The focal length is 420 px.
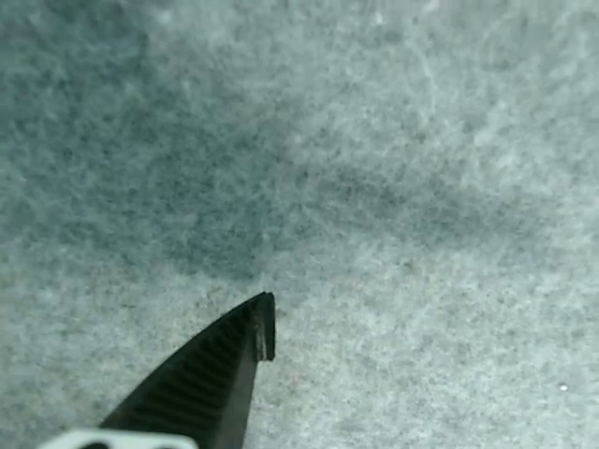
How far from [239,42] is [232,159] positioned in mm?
30

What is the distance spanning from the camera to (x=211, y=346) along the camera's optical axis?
9.8 cm

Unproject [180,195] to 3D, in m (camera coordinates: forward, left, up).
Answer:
(0.121, 0.037, 0.009)

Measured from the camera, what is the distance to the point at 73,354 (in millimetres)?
134

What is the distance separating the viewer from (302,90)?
113 mm

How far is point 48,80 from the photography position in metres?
0.111

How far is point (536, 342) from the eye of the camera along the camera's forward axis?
137 mm

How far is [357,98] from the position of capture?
0.114 m

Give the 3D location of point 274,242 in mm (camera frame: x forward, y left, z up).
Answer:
(125, 10, -5)

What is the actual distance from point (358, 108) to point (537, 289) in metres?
0.079

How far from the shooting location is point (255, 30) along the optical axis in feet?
0.357

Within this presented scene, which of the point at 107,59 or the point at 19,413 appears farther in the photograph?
the point at 19,413

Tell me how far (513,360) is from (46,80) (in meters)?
0.161

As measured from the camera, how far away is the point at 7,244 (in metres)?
0.124

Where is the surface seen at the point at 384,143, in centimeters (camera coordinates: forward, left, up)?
(11.7, -2.1, 2.3)

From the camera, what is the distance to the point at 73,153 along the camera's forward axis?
11.7 centimetres

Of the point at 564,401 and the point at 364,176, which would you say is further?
the point at 564,401

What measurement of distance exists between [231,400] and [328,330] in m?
0.051

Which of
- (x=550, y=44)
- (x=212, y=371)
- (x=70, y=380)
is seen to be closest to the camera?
(x=212, y=371)

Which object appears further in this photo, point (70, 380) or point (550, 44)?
point (70, 380)

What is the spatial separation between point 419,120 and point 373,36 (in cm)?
2.5

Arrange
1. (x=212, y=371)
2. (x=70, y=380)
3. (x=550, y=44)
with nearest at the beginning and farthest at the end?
(x=212, y=371) → (x=550, y=44) → (x=70, y=380)

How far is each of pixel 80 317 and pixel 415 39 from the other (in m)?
0.126
